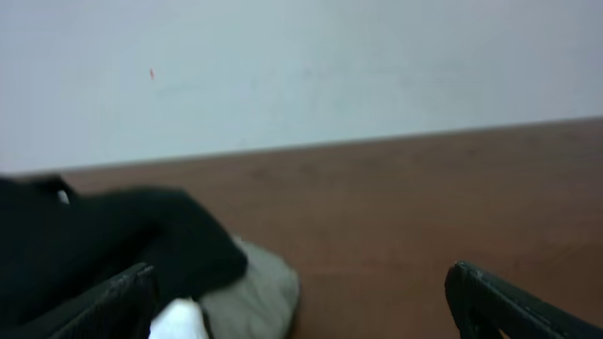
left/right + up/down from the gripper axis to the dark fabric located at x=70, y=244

left: 136 millimetres, down: 45 millimetres

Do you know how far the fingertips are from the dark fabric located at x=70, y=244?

about 159 millimetres

